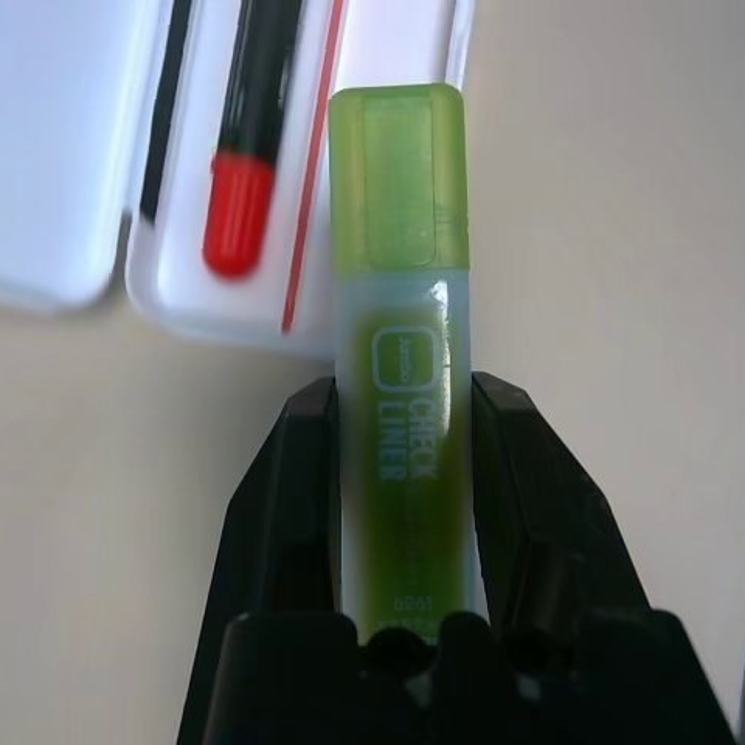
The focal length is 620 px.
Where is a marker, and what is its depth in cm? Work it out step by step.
Position in the image: (244, 163)
Opposite edges: (221, 132), (280, 141)
Span in the image = sqrt((280 - 221)^2 + (141 - 132)^2) = 60 px
Actual span: about 1.7 cm
Depth = focal length * actual span / span in the image = 620 * 1.7 / 60 = 17.6 cm
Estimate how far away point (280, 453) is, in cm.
9.5
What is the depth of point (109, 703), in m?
0.183
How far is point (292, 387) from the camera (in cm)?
18.3
